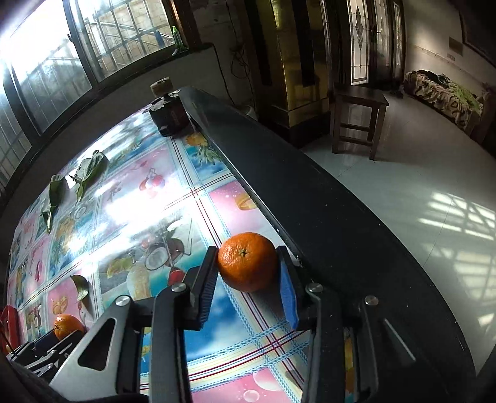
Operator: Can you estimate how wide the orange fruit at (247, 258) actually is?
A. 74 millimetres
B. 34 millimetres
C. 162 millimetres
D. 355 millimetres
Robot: B
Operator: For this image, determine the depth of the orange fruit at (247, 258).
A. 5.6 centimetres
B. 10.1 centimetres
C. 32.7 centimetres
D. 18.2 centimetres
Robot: B
